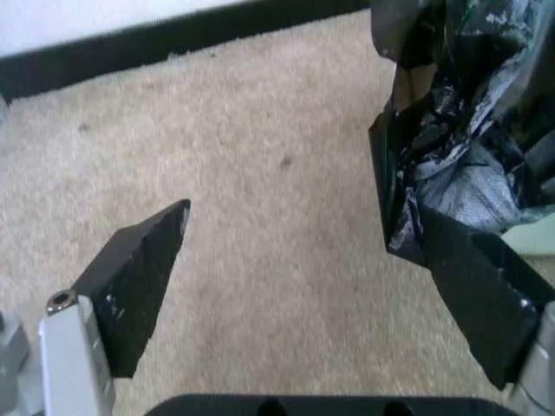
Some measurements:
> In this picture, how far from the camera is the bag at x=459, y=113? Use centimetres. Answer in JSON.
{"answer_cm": 10.6}
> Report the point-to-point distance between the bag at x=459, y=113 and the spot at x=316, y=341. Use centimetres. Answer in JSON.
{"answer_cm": 16.0}
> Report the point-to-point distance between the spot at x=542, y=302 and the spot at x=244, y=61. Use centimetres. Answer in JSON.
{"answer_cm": 49.7}
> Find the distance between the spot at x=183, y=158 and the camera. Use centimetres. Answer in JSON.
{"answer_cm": 35.9}
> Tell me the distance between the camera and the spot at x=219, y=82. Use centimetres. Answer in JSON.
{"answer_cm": 46.1}
